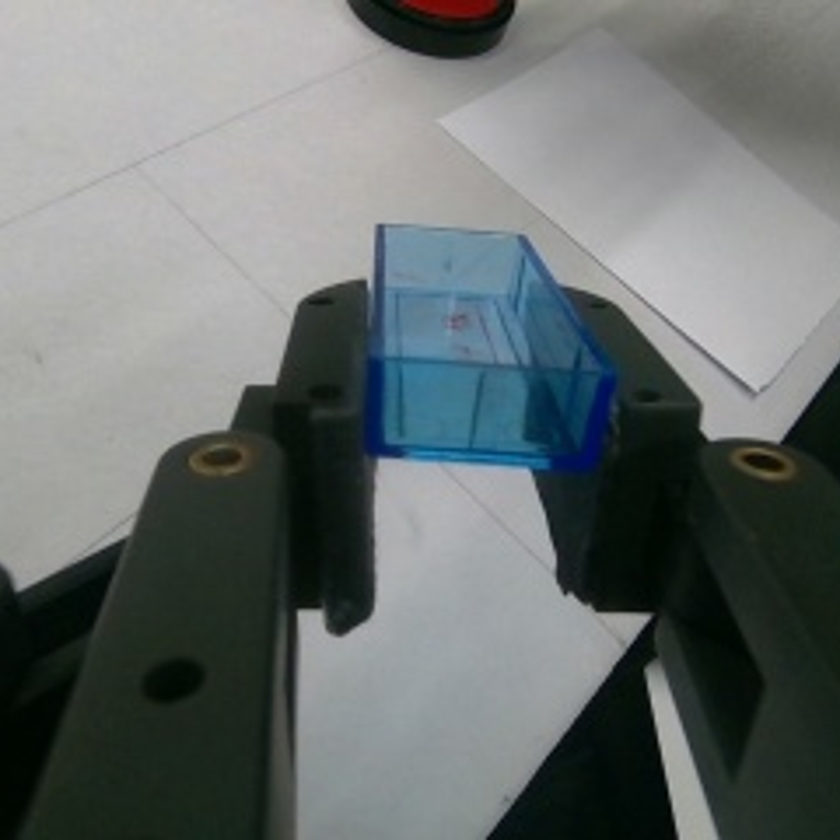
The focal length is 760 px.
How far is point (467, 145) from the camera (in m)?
0.27
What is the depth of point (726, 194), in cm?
29.4
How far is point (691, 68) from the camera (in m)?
0.33
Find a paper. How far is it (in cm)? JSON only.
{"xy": [642, 180], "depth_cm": 28.5}
